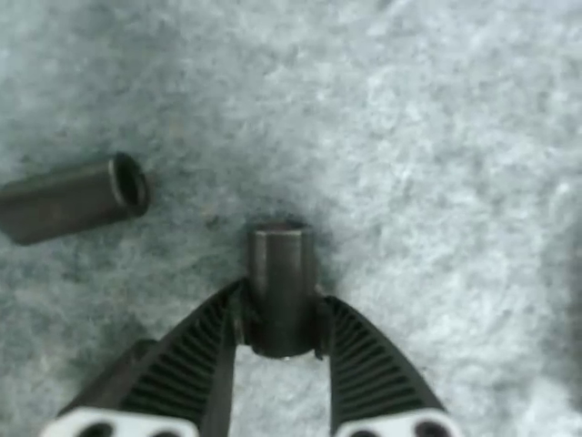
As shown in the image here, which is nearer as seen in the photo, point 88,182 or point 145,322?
point 88,182

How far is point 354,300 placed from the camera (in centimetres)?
11.7

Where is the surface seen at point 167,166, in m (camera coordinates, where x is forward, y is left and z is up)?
(0.114, 0.037, 0.015)

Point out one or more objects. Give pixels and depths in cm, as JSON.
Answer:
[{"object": "dark sleeve", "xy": [279, 265], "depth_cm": 10.2}]

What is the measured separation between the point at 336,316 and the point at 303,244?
0.069 feet

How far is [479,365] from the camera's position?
11.8 centimetres

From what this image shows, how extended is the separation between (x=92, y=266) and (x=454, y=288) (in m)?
0.104

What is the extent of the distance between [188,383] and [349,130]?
72mm

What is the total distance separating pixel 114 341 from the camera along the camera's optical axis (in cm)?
12.4

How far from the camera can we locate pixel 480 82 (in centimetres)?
10.6

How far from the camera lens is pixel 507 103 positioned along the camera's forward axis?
10.7 centimetres

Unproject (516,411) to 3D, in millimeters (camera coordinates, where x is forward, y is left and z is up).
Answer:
(119, -62, -56)

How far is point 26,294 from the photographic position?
12.3 cm

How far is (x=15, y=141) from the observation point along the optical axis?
11.6 cm

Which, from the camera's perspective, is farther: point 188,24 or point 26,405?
point 26,405

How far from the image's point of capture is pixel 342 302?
112mm

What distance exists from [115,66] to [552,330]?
141mm

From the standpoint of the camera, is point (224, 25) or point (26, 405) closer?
point (224, 25)
